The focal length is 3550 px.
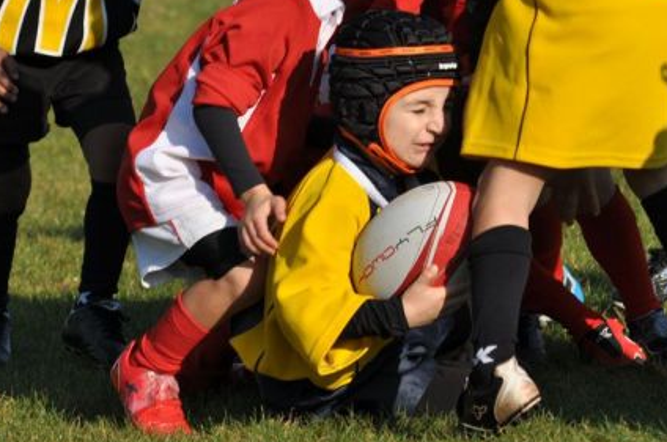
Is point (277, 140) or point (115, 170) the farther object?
point (115, 170)

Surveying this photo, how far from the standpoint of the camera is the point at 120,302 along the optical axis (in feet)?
44.2

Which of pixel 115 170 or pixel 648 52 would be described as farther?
pixel 115 170

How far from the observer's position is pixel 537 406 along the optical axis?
30.3ft

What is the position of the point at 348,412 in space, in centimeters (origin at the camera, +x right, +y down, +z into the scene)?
(4, 53, 986)

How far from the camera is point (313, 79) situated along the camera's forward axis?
987 centimetres

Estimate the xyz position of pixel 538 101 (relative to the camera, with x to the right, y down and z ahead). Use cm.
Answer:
(51, -29, 874)

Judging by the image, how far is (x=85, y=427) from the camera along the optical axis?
1005 cm

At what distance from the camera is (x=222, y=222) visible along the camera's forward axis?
9803 millimetres

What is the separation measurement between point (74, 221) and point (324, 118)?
7.81 metres

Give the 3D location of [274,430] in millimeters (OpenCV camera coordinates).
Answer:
(-160, 567, 9613)

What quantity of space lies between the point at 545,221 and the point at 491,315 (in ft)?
6.74

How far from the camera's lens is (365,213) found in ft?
31.1

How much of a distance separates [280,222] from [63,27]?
2657 mm

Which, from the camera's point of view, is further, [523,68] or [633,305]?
[633,305]

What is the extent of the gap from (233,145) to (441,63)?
23.1 inches

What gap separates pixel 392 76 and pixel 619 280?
5.96 feet

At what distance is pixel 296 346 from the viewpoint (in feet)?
30.0

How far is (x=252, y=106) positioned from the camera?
966cm

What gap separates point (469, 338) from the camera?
10.0 meters

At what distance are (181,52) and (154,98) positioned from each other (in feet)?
0.51
